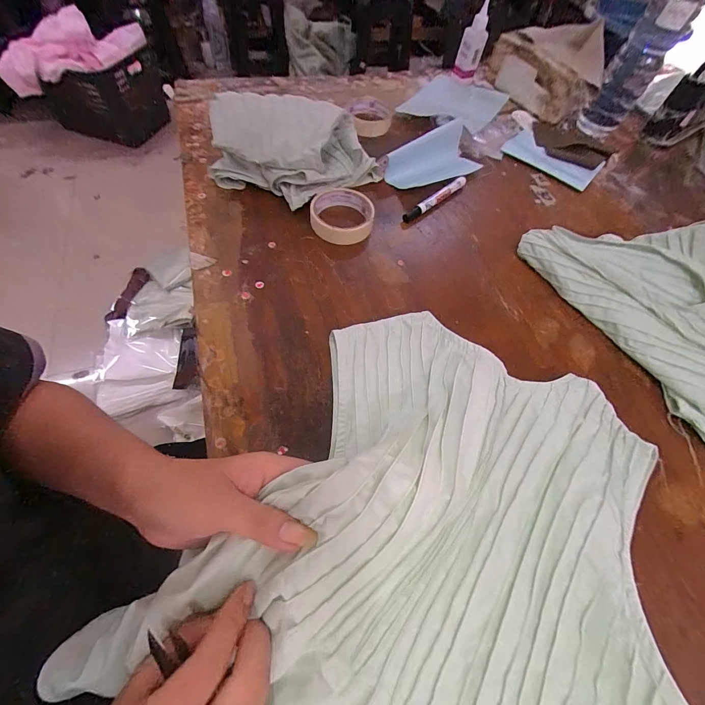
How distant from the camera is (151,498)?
0.202 m

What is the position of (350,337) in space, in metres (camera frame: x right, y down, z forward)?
(-0.002, -0.016, 0.368)

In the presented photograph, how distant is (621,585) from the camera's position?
260mm

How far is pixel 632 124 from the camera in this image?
2.035 feet

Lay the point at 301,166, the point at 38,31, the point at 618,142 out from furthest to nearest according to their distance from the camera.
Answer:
1. the point at 38,31
2. the point at 618,142
3. the point at 301,166

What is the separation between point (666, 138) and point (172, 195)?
5.428ft

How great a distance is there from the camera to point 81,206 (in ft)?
5.058

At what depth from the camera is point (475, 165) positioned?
1.772 feet

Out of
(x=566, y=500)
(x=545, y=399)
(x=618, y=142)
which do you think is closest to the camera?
(x=566, y=500)

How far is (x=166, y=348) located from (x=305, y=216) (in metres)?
0.877

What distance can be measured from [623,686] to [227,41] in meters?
2.665

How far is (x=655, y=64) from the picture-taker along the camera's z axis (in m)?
0.537

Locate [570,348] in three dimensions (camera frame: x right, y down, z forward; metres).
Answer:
(0.267, -0.005, 0.403)

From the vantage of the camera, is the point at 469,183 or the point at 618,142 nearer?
the point at 469,183

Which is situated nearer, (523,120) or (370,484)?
(370,484)

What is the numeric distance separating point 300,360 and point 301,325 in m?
0.047

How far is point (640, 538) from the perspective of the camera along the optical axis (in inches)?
12.11

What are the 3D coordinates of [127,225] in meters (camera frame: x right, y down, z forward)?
(-1.052, -0.595, 1.541)

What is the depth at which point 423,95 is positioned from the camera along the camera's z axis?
65.1cm

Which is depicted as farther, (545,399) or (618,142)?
(618,142)

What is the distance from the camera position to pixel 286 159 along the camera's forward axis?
1.482 ft

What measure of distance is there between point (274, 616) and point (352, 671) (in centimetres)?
8.7

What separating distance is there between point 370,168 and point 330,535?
52.0 cm
